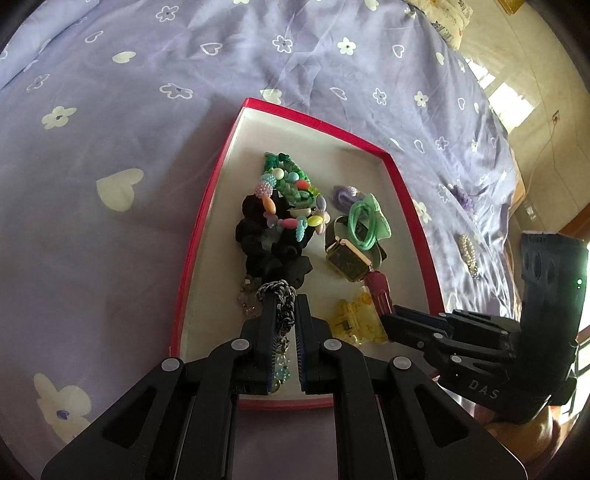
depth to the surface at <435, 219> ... 31 centimeters
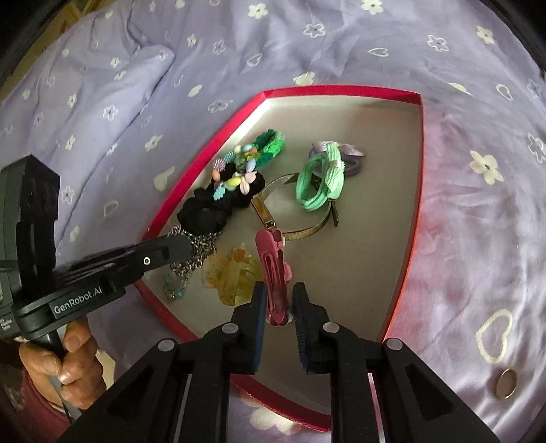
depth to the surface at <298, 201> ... 15 centimeters
